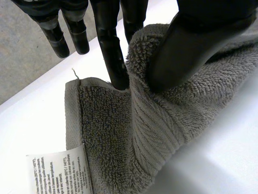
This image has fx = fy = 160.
**In the actual world, the spot at (63, 73) is how far from the spot at (15, 152)? Tell me briefly.**
About 12.0 inches.

**How far apart are the spot at (47, 99) and the spot at (172, 12) in real space, point to point? Tell me briefly.**
Roughly 20.6 inches.

**Is the spot at (15, 152) or is the spot at (0, 128) the farther one from the camera? Tell me briefly.**
The spot at (0, 128) is more distant.

